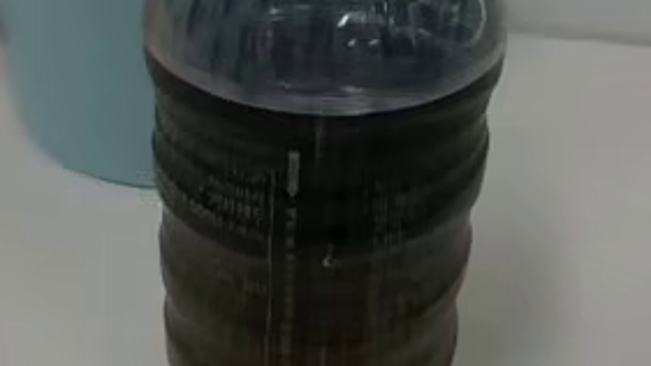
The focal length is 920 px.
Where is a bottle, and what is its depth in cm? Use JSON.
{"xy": [327, 47], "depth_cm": 14.9}
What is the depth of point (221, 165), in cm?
16.3
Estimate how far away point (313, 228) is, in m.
0.163
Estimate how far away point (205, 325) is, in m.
0.190
